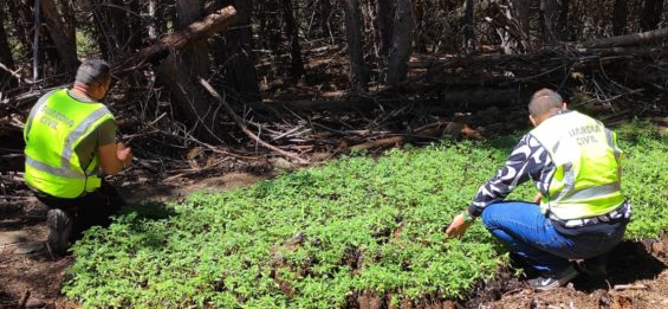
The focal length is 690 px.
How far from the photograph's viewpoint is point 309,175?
6861 mm

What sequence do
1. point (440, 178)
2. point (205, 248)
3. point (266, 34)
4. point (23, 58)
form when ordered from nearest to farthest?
1. point (205, 248)
2. point (440, 178)
3. point (23, 58)
4. point (266, 34)

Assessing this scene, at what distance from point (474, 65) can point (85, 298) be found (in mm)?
6611

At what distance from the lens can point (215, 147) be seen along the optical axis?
870 centimetres

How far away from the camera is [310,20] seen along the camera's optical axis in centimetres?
1574

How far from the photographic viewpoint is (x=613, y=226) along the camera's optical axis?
178 inches

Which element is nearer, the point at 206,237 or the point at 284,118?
the point at 206,237

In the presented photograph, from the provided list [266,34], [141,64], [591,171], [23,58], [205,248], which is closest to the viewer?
[591,171]

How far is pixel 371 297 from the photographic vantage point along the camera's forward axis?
468cm

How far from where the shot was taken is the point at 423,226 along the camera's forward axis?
5.33 m

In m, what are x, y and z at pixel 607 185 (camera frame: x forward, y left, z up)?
(4.43, -1.81, -0.20)

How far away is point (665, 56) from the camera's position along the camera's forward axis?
9.65 meters

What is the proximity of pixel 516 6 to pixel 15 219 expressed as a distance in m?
7.58

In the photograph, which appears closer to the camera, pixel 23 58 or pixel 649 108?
pixel 649 108

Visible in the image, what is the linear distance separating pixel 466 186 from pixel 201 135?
3.93m

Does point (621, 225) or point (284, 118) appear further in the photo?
point (284, 118)

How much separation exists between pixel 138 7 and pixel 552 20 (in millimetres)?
7505

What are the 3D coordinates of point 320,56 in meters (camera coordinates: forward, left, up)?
(16.11, 0.27, 2.26)

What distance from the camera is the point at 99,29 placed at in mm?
9823

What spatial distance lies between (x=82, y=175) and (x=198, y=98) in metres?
3.46

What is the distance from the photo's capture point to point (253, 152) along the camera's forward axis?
8617mm

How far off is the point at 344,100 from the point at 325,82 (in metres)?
4.35

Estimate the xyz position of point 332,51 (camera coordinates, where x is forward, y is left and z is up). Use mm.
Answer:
(16055, 0, 2369)
